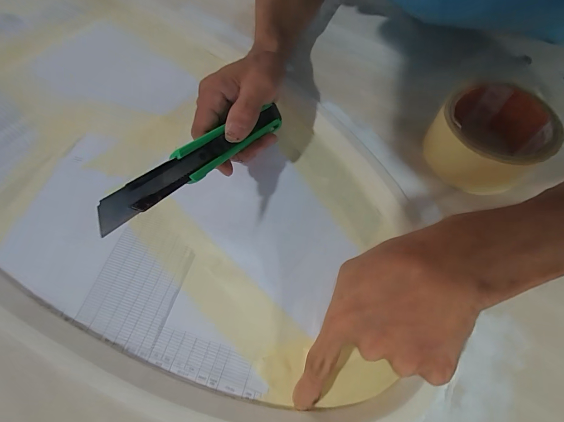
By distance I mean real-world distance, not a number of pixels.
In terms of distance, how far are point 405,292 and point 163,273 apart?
0.650 feet

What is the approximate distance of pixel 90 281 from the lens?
258mm

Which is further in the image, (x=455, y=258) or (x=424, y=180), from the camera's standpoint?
(x=424, y=180)

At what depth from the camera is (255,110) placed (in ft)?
0.80

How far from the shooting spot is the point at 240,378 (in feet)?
0.73

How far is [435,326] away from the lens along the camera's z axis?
16.7cm

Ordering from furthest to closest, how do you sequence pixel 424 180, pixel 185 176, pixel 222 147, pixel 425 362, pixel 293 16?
pixel 293 16 > pixel 424 180 > pixel 222 147 > pixel 185 176 > pixel 425 362

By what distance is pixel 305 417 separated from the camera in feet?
0.68

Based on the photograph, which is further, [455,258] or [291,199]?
[291,199]

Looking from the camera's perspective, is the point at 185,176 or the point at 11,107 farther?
the point at 11,107

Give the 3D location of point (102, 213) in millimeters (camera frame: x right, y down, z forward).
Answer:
(-100, 1, 163)

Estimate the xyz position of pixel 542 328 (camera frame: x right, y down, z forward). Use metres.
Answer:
(0.197, 0.089, 0.221)

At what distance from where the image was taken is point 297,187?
0.966 ft

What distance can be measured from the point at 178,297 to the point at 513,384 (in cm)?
26.0

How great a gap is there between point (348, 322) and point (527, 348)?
0.15 m

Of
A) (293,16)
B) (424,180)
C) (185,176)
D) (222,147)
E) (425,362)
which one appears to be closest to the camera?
(425,362)

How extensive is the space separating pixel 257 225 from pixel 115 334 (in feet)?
0.48

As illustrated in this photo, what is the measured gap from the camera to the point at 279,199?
11.37 inches

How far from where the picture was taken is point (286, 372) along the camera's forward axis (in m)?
0.22

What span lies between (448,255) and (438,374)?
0.225 ft

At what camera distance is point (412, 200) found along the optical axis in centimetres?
26.5

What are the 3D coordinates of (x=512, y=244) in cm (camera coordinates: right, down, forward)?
(13.1, 1.9, 16.6)

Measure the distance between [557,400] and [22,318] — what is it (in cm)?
40.1
